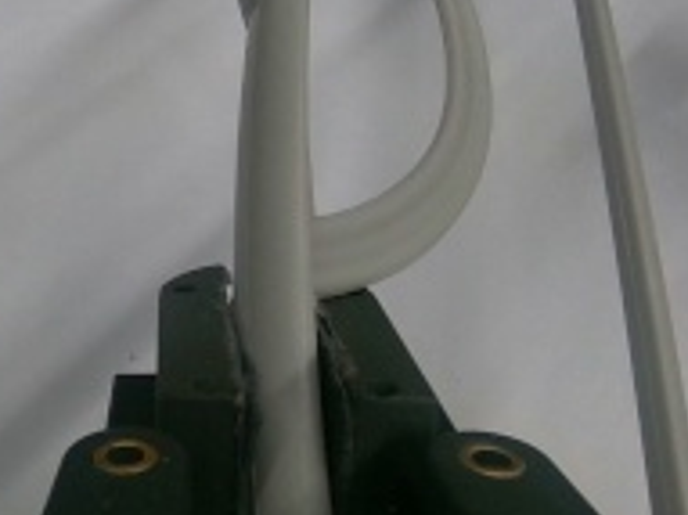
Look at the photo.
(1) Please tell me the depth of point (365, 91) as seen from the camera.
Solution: About 25.9 centimetres
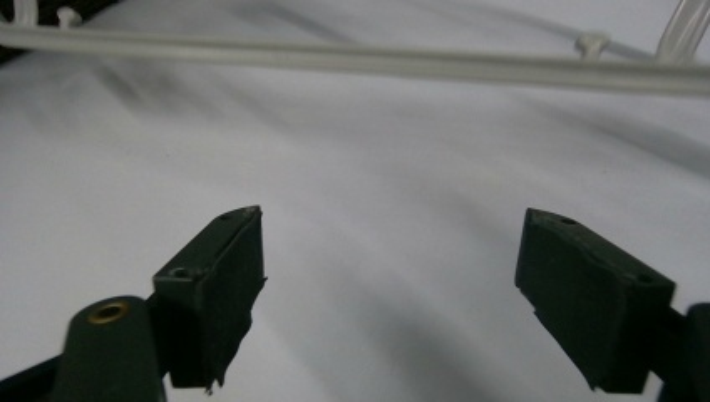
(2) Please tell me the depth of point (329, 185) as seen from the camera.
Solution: About 18.4 centimetres
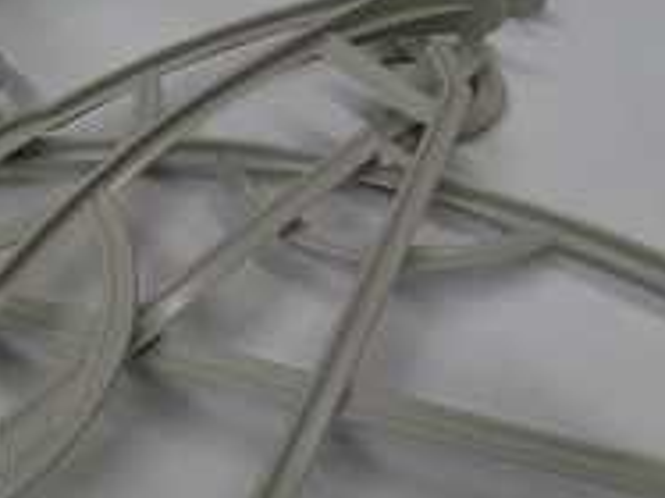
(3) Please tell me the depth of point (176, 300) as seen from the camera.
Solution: About 23.3 centimetres
